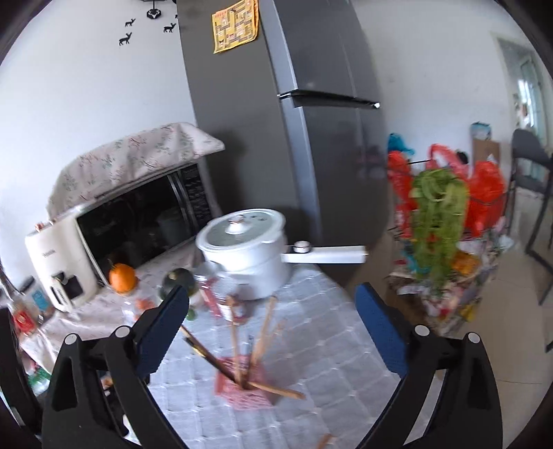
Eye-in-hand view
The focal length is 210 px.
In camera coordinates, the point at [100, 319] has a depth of 51.4 cm.
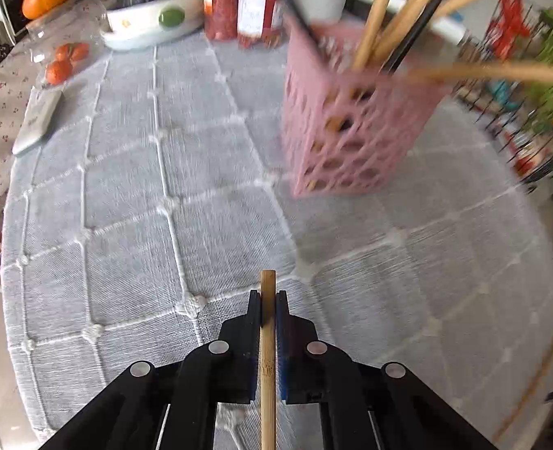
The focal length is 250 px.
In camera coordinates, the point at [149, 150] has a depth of 18.0 cm.
